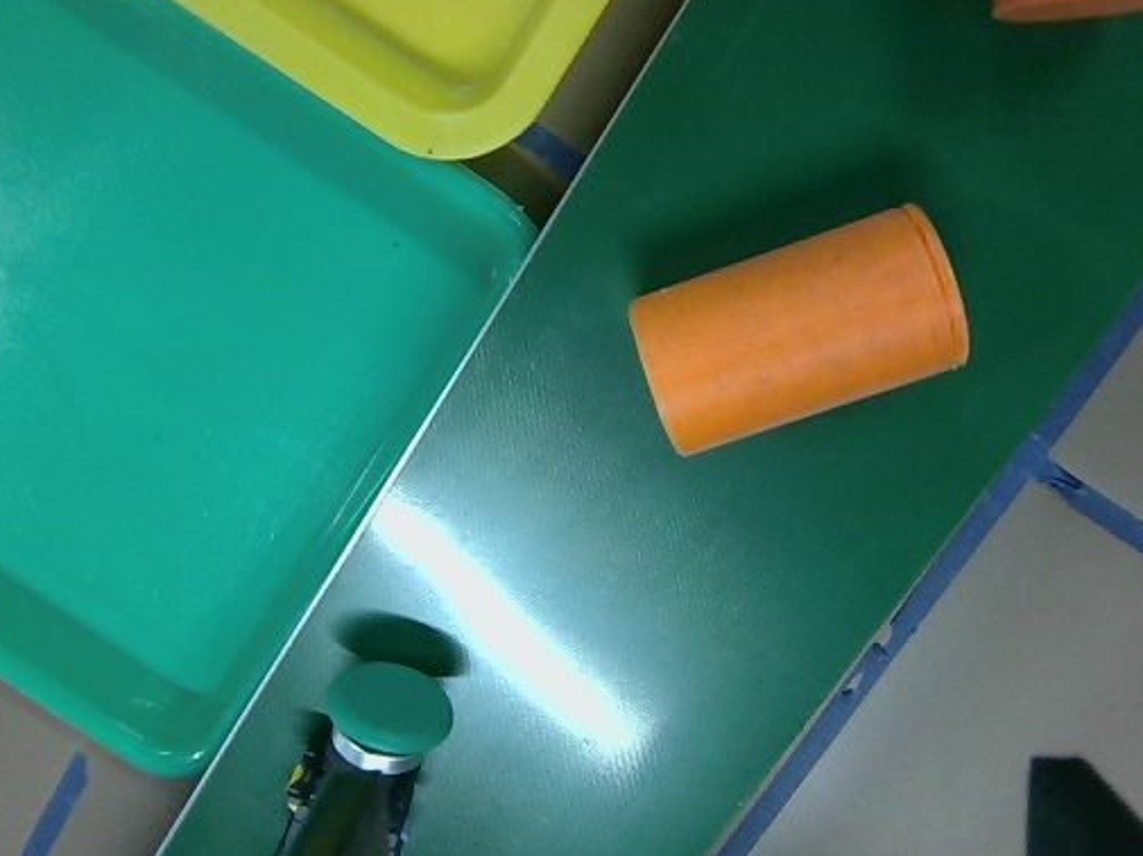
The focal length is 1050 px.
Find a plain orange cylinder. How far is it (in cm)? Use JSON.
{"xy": [811, 327], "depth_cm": 26.0}
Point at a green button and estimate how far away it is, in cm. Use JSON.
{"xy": [388, 707], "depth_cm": 32.1}
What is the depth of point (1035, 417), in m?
0.304
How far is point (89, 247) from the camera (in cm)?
37.5
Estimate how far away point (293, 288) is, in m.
0.375
